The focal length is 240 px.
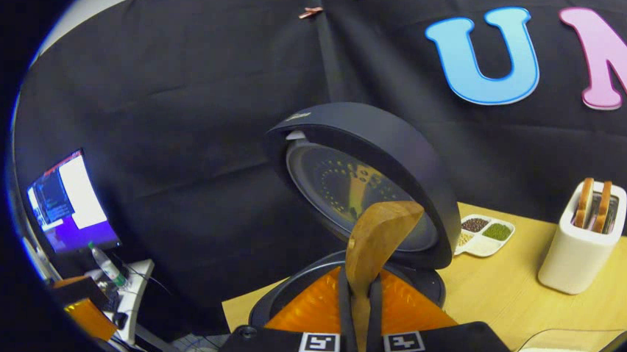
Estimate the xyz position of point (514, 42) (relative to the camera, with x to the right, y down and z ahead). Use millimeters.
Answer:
(484, -387, 328)

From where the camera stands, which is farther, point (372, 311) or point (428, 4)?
point (428, 4)

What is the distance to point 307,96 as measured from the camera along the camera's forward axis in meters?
1.05

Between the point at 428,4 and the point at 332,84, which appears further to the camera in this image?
the point at 332,84

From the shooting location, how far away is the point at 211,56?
2.616 ft

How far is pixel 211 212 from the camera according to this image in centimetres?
95.5

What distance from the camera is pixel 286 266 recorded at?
117.9 centimetres

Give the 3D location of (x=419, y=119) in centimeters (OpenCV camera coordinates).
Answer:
(34.2, -21.2, 69.3)

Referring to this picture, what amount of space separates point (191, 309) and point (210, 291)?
0.20 meters

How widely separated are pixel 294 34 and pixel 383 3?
0.47m

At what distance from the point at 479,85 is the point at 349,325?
2.221 feet

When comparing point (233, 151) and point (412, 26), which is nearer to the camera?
point (412, 26)

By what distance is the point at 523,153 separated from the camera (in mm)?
437

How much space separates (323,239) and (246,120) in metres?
0.81

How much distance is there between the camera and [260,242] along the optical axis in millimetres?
1094

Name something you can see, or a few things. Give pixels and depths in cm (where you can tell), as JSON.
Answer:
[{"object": "wooden spoon", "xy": [375, 240], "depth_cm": 10.7}, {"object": "white chopstick holder", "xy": [581, 245]}, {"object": "small divided dish", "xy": [483, 234], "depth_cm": 44.1}]

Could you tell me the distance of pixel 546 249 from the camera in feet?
0.99

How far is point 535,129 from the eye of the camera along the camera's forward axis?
1.269ft
